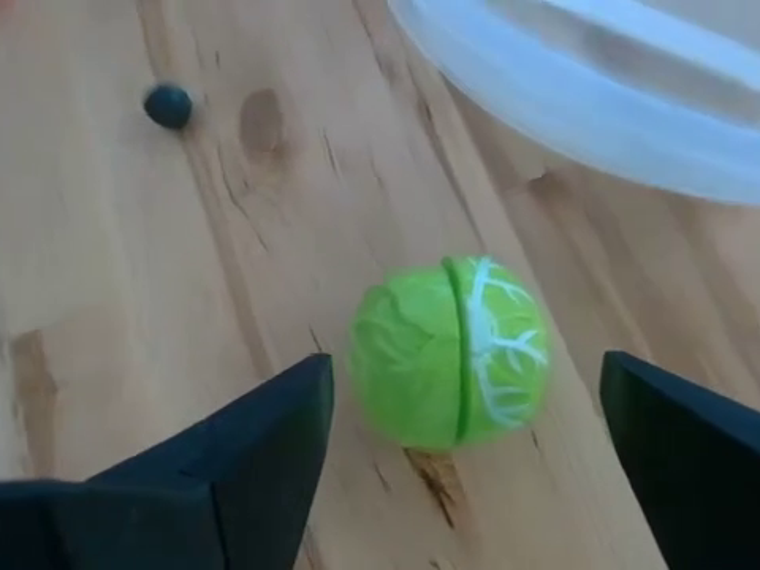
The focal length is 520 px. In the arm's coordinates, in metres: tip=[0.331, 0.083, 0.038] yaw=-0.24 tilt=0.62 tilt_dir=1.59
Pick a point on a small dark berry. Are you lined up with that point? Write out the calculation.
Small dark berry: at (167, 102)
Spot straight below the gripper: (475, 379)
Gap right in the image ~ -0.106 m
Gap up in the image ~ 0.097 m
Image right, in the arm's axes = (cos(yaw), sin(yaw)) = (cos(-0.24), sin(-0.24)) = (0.971, -0.238)
Image up, in the arm's axes = (-sin(yaw), cos(yaw)) = (0.238, 0.971)
Move = gap right * image right + gap up * image up = -0.106 * (0.971, -0.238) + 0.097 * (0.238, 0.971) = (-0.080, 0.119) m
New position = tip + move = (0.331, 0.083) + (-0.080, 0.119) = (0.251, 0.202) m
Distance to move = sqrt((-0.080)**2 + 0.119**2) = 0.143 m
Lined up (within 0.02 m)? 0.143 >= 0.02, so no
